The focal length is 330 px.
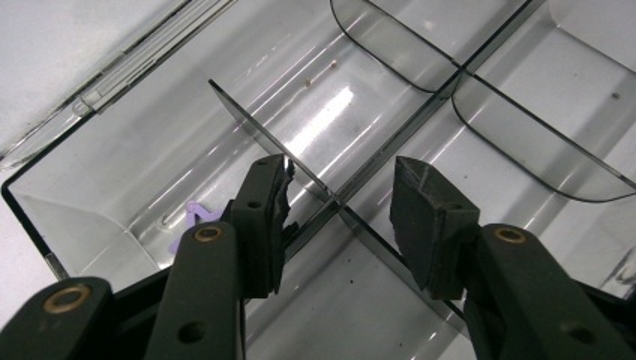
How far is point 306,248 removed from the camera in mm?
115

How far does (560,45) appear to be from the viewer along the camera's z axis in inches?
5.20

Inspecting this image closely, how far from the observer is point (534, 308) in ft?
0.138

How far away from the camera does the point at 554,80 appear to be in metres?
0.128

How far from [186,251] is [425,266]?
46 mm

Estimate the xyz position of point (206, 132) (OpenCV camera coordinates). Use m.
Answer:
(-0.046, -0.019, 0.133)

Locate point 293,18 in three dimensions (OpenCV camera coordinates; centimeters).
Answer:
(-1.1, -7.3, 14.7)

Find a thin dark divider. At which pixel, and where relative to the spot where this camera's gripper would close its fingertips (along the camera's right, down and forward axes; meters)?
(248, 116), offset (-0.033, -0.023, -0.006)

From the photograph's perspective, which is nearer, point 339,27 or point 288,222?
point 288,222

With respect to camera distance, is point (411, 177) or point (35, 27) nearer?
point (411, 177)

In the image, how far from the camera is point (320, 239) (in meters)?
0.116

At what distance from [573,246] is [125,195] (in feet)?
0.538

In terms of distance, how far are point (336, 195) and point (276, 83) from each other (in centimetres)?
6.6

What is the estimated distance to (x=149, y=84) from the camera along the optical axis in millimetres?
100

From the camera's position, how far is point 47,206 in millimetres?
91

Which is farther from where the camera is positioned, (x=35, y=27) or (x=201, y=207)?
(x=35, y=27)

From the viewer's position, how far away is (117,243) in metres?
0.122

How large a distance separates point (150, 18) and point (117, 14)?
0.018 meters
